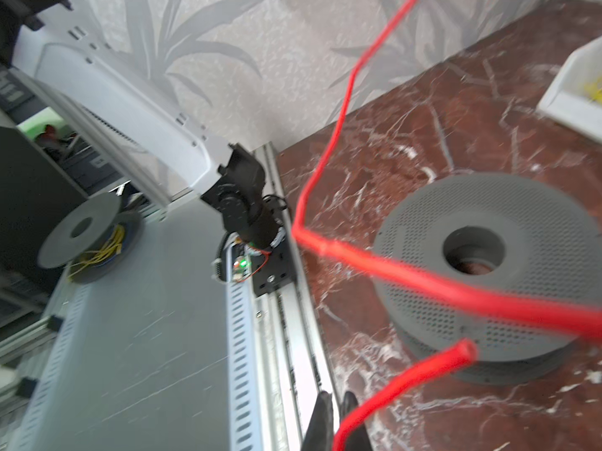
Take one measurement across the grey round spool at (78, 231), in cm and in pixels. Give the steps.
Physical size ~ 20.3 cm
Endpoints: (38, 257), (120, 204)
Size in pixels = sqrt((120 - 38)**2 + (257 - 204)**2) = 98 px
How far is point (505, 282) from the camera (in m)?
0.243
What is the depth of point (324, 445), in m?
0.070
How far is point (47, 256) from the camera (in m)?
0.605
